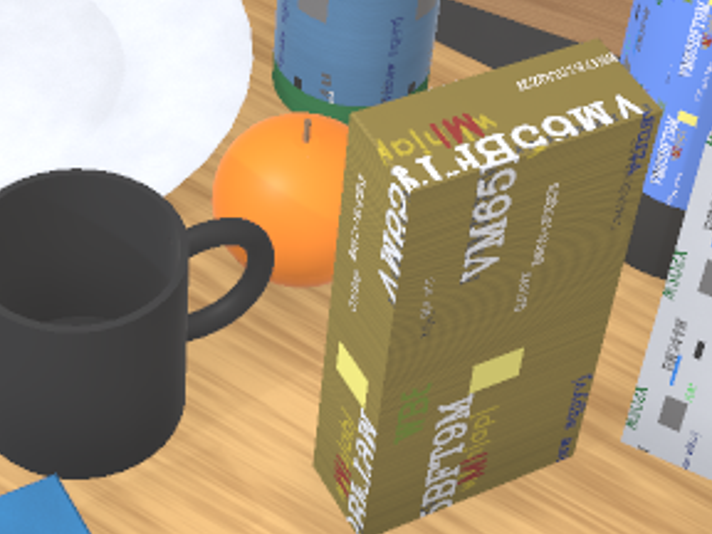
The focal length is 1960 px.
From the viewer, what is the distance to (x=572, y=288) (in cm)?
63.2

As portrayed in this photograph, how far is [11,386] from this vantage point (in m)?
0.66

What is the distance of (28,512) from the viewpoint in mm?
636

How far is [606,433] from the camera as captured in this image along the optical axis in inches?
28.38

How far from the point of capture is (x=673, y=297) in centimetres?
65.8

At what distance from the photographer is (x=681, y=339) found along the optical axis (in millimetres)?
669
